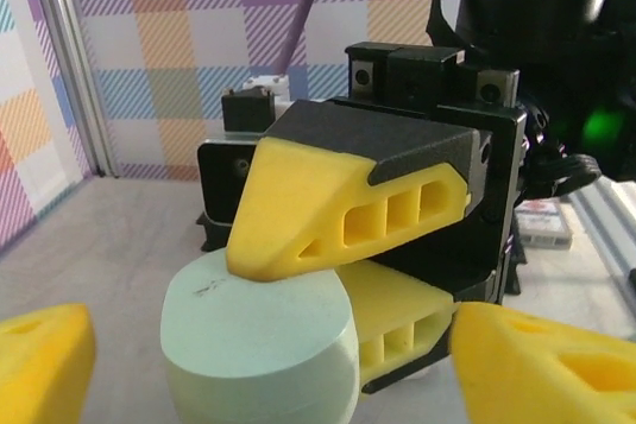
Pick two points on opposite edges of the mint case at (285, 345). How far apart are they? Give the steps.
True size ≈ 4.0 cm
Edge pixels: (161, 345), (357, 345)
Size in the image = 357 − 161 = 196 px
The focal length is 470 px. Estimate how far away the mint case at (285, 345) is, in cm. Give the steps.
Depth = focal length × true size / size in the image = 470 × 4.0 / 196 = 9.6 cm
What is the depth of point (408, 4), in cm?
61.6
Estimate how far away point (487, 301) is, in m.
0.145
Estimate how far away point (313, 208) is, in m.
0.106
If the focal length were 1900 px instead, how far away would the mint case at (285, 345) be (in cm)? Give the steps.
Depth = focal length × true size / size in the image = 1900 × 4.0 / 196 = 38.8 cm
